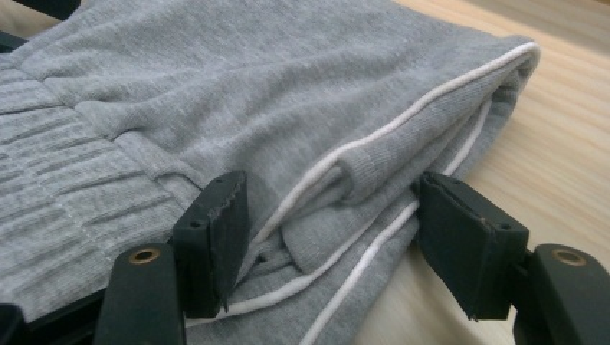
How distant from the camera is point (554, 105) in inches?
5.00

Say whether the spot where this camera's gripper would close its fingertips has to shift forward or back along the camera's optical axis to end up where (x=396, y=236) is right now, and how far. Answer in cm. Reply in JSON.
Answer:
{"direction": "back", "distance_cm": 2.6}

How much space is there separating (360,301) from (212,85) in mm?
87

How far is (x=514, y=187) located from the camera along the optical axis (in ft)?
0.365

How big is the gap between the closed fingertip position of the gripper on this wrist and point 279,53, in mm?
57

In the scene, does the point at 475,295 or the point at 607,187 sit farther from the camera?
the point at 607,187

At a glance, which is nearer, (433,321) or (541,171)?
(433,321)

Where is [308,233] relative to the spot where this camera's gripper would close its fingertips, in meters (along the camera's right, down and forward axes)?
(-0.008, 0.010, -0.029)

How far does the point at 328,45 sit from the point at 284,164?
5.7cm

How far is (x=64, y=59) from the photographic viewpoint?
0.141 metres

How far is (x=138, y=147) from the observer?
10.6 centimetres

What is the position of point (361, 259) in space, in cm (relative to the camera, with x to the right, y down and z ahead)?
(1.5, 2.3, 8.3)

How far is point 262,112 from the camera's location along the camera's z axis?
0.342 ft

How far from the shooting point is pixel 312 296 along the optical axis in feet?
0.261

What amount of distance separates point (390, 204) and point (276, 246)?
0.112ft

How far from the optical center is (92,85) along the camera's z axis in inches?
5.09

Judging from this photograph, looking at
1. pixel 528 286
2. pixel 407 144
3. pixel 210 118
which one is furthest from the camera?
pixel 210 118

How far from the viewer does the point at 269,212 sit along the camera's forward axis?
0.087 metres

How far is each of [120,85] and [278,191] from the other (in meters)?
0.086

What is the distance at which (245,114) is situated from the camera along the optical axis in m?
0.105

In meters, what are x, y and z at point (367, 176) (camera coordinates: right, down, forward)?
(0.016, 0.001, 0.081)

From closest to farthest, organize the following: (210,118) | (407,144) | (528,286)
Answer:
(528,286) < (407,144) < (210,118)

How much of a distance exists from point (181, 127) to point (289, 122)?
0.039 m

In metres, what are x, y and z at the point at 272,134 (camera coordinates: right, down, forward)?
(-0.010, -0.012, 0.095)

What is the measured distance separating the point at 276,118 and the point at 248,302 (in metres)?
0.053

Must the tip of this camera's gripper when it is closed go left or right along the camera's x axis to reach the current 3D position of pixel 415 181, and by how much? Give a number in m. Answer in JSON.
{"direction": "right", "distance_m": 0.023}

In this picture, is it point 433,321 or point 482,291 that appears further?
point 433,321
